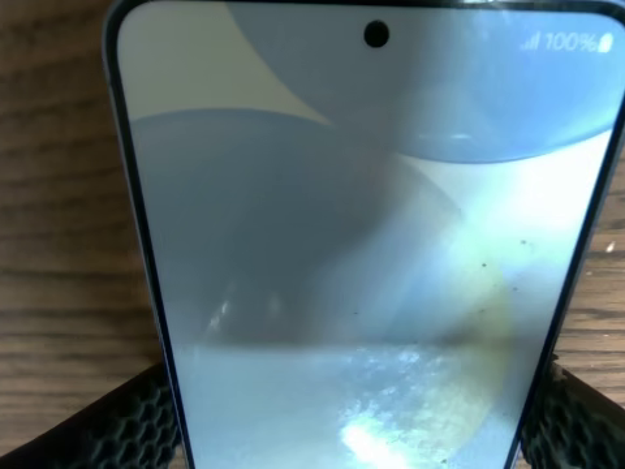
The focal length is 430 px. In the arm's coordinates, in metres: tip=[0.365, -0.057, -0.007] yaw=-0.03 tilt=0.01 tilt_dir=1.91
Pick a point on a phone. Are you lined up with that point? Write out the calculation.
Phone: pixel (371, 142)
Spot straight below the gripper: (333, 385)
Gap right in the image ≈ 0.005 m
Gap up in the image ≈ 0.057 m
Image right, in the arm's axes = (cos(yaw), sin(yaw)) = (cos(-0.03), sin(-0.03)) = (1.000, -0.030)
Image up, in the arm's axes = (-sin(yaw), cos(yaw)) = (0.030, 1.000)
Move = gap right * image right + gap up * image up = 0.005 * (1.000, -0.030) + 0.057 * (0.030, 1.000) = (0.007, 0.057) m
New position = tip + move = (0.365, -0.057) + (0.007, 0.057) = (0.372, 0.000) m
Length of the move = sqrt(0.007^2 + 0.057^2) = 0.057 m
Lined up (within 0.02 m)? 0.057 >= 0.02, so no
